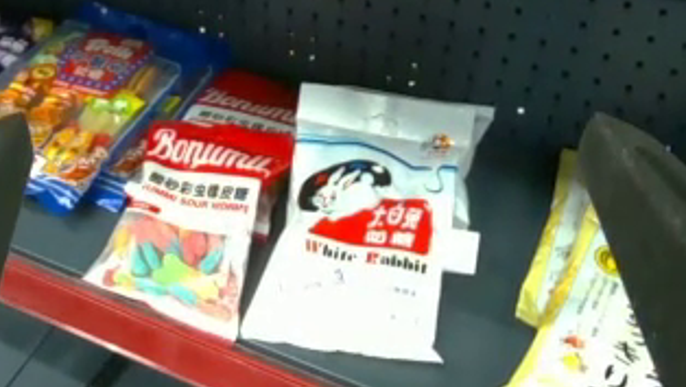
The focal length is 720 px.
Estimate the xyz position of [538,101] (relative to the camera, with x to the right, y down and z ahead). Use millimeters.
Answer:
(169, -81, 653)

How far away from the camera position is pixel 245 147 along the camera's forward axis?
1.924 feet

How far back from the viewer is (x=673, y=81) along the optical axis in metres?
0.600

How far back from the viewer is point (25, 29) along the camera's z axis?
725 millimetres

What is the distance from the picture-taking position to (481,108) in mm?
661

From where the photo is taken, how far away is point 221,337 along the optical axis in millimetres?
514

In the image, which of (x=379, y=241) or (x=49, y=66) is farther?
(x=49, y=66)

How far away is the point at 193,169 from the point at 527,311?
274 millimetres

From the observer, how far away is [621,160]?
11.9 centimetres

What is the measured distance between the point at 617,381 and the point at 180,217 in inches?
12.79

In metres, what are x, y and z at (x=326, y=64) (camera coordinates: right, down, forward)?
(-0.017, -0.125, 0.698)

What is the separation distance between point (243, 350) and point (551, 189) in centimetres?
30.5

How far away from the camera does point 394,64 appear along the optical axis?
2.211 ft

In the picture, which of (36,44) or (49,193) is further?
(36,44)

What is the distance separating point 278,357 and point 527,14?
0.336m

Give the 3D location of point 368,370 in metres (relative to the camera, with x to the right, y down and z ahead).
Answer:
(0.016, 0.122, 0.508)

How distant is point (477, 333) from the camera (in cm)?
53.5

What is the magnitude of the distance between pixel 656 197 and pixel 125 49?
2.089 ft

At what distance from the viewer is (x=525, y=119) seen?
2.201 feet

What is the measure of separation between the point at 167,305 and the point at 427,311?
0.187m
